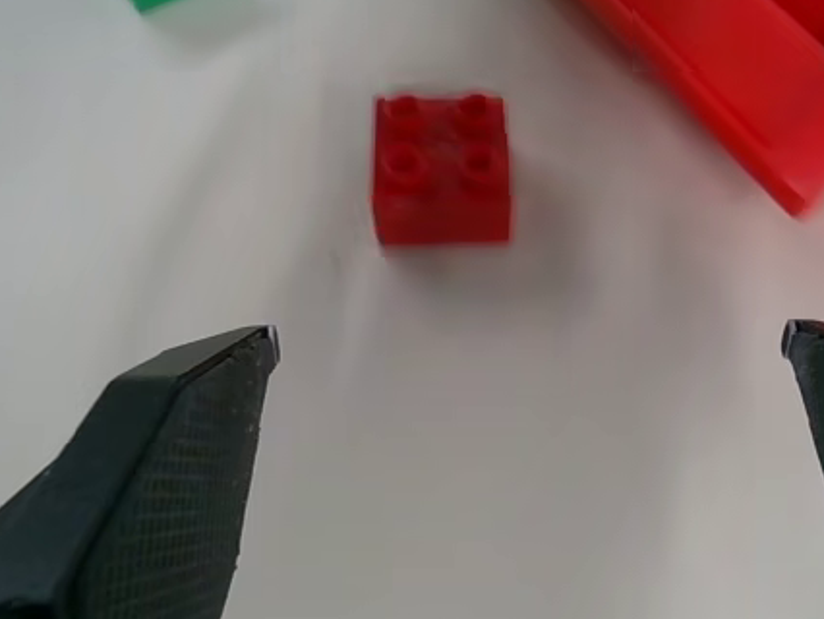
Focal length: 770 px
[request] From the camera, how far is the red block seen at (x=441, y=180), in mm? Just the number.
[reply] 169
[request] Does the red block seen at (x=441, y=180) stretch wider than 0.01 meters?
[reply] yes
